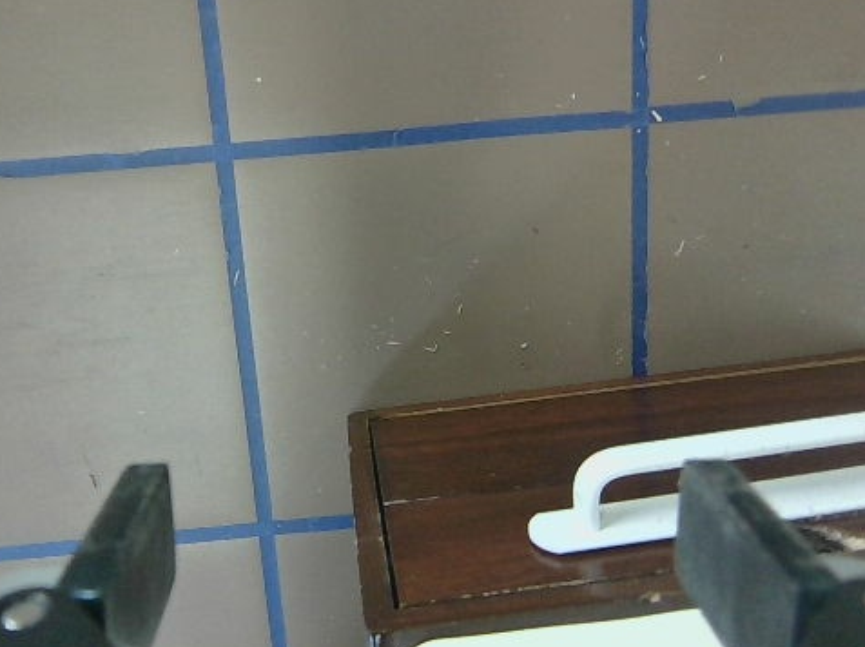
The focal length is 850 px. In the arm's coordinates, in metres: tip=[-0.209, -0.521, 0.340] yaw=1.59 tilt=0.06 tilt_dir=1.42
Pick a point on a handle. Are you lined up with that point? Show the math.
Handle: pixel (590, 524)
Going straight down, the gripper lands at: (361, 206)
Gap right in the image ≈ 0.086 m
Gap up in the image ≈ -0.110 m
Image right, in the arm's axes = (cos(yaw), sin(yaw)) = (cos(1.59), sin(1.59)) = (-0.019, 1.000)
Image up, in the arm's axes = (-sin(yaw), cos(yaw)) = (-1.000, -0.019)
Move = gap right * image right + gap up * image up = 0.086 * (-0.019, 1.000) + (-0.110) * (-1.000, -0.019) = (0.108, 0.088) m
New position = tip + move = (-0.209, -0.521) + (0.108, 0.088) = (-0.101, -0.433) m
Distance to move = sqrt(0.108^2 + 0.088^2) = 0.139 m
Lined up (within 0.02 m)? 0.139 >= 0.02, so no
